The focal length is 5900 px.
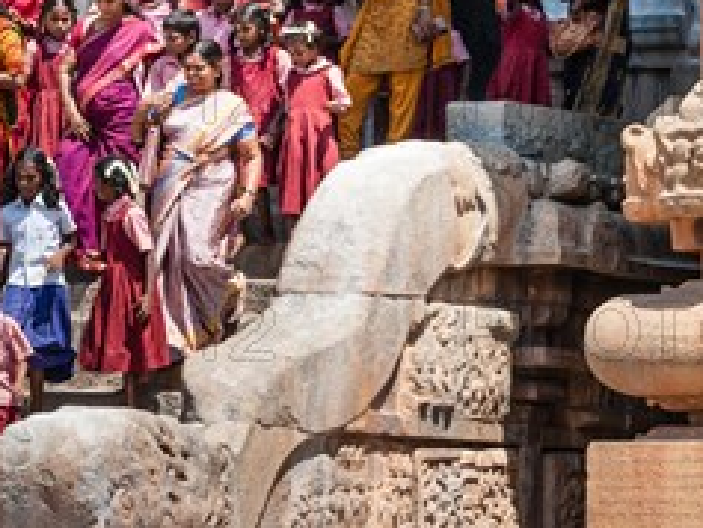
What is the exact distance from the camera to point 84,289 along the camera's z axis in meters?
28.4

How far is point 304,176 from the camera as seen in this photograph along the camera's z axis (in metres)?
27.8

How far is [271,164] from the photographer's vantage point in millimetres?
27967

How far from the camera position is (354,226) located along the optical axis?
1038 inches

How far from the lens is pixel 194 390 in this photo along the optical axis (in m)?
25.6

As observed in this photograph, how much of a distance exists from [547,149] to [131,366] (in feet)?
8.19

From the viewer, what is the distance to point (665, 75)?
29.4 m

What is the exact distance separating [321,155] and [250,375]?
2.40m

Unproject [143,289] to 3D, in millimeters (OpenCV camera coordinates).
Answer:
(-932, 113, 26504)

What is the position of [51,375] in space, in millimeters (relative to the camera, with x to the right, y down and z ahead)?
(-1371, 510, 27012)

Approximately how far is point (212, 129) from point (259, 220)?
4.60 ft

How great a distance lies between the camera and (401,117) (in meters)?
28.8

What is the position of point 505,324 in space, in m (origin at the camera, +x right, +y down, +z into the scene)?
(0.71, 0.28, 27.19)

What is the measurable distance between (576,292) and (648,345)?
132 centimetres

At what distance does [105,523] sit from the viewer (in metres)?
24.7

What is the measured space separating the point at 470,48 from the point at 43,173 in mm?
5911

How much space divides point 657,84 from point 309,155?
2328 mm

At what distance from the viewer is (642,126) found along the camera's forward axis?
26393 millimetres
